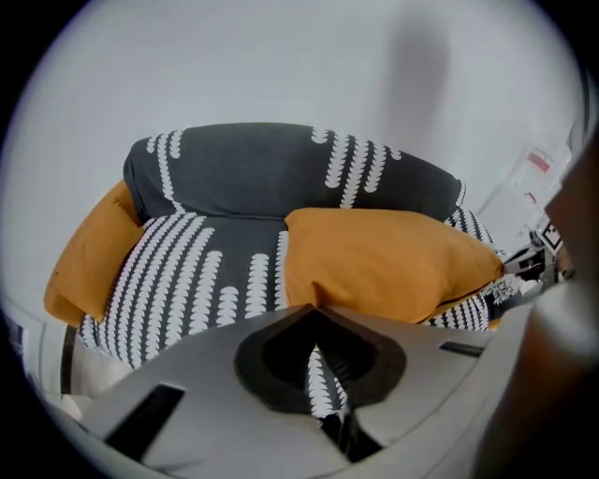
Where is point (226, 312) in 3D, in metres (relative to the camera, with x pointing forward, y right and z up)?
(0.261, -0.168, -0.164)

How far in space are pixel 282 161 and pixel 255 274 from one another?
31.6 centimetres

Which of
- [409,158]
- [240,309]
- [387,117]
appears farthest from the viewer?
[409,158]

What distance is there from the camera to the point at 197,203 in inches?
16.41

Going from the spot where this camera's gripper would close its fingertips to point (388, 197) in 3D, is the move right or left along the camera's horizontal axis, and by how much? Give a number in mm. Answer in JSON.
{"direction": "right", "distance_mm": 286}

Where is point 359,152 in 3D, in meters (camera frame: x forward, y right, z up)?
(0.367, 0.163, 0.251)

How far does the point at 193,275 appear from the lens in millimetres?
297

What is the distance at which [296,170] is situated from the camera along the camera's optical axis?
0.388 metres

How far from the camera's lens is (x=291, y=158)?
36.9 cm

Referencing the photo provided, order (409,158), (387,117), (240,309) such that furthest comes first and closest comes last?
(409,158) > (387,117) > (240,309)

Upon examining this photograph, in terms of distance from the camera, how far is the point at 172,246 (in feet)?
1.119

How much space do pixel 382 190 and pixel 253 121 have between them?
46.1 cm

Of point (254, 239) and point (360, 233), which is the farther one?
point (254, 239)

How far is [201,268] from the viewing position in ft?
1.027

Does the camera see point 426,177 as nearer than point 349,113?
No

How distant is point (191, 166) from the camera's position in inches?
13.53

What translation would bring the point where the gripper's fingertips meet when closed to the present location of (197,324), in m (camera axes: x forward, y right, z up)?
(0.122, -0.237, -0.135)

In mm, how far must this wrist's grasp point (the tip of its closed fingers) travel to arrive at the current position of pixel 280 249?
298

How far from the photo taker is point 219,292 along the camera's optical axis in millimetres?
285

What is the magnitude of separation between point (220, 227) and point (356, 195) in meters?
0.457

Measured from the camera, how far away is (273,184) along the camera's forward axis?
406mm

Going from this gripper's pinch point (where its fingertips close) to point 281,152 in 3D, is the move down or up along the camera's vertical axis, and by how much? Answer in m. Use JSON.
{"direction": "up", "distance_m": 0.287}

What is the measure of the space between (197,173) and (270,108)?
294 mm

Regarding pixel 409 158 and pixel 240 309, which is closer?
pixel 240 309

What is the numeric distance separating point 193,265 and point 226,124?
40.7 cm

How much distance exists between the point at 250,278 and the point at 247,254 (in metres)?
0.073

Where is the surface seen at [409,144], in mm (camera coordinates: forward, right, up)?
(377, 368, 324)
